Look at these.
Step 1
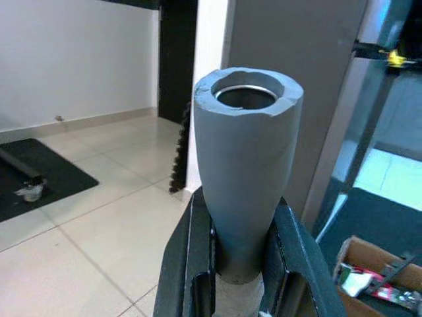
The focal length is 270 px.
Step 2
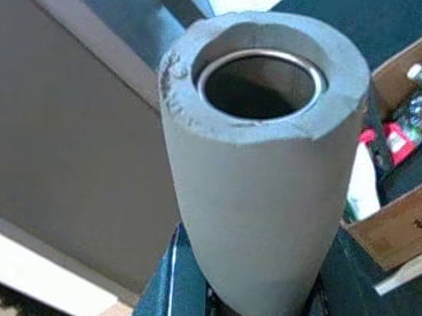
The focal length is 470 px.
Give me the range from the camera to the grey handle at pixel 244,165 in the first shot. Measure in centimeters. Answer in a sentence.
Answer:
It's roughly 6.0 cm from the lens.
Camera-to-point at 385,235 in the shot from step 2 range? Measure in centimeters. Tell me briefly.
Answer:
About 85.7 cm from the camera.
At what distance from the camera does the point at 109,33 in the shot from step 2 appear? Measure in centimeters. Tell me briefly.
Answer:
Estimated at 86.6 cm.
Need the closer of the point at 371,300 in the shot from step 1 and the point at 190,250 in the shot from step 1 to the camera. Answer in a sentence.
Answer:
That's the point at 190,250 in the shot from step 1.
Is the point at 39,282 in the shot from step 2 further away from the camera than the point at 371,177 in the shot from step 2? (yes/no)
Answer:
yes
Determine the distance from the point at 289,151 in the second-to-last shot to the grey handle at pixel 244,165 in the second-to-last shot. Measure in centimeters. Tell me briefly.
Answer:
Around 1.2 cm, point to point.
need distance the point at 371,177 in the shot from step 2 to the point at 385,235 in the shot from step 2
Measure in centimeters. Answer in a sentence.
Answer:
The distance is about 10.9 cm.
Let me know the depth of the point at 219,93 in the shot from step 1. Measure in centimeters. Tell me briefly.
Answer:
Estimated at 7.0 cm.
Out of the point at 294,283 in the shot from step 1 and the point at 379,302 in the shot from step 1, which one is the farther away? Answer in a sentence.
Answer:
I'd go with the point at 379,302 in the shot from step 1.
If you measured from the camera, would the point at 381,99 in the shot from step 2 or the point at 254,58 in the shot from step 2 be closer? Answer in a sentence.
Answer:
The nearer one is the point at 254,58 in the shot from step 2.
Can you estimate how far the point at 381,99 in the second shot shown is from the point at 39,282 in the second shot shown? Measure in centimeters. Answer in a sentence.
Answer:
My estimate is 93.0 cm.
